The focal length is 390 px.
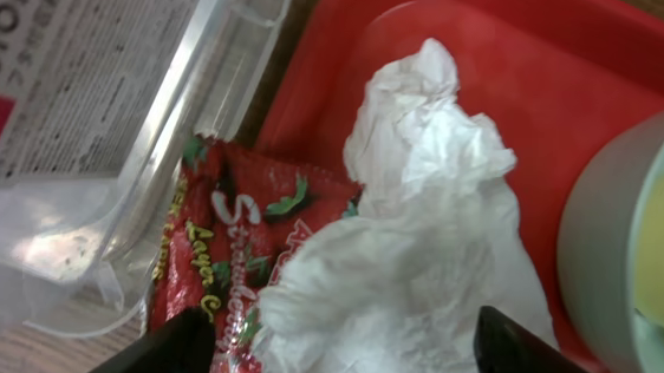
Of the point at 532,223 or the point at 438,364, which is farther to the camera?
the point at 532,223

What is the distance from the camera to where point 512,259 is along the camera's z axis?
10.7cm

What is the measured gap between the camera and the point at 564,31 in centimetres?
13.4

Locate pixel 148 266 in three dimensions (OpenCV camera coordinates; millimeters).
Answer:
(-61, 26, 128)

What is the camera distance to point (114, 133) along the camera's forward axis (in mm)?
87

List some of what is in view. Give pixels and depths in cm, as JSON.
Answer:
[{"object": "crumpled napkin", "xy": [415, 214], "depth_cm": 10.4}, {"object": "red tray", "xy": [557, 59], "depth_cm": 13.9}, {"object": "wrapper", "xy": [238, 224], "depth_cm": 11.1}]

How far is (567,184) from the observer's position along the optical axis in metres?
0.138

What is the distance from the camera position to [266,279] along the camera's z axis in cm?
12.1

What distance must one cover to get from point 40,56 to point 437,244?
9.2 centimetres

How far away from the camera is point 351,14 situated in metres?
0.130

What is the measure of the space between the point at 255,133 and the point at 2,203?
8.3 centimetres

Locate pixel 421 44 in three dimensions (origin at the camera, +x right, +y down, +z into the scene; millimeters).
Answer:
(32, -51, 137)

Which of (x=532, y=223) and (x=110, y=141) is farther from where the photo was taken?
(x=532, y=223)

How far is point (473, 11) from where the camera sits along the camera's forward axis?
13.8 cm

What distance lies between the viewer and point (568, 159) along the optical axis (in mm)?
139

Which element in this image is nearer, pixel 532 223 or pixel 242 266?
pixel 242 266

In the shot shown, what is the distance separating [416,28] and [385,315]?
0.099 metres

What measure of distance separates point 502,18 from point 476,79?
24 mm
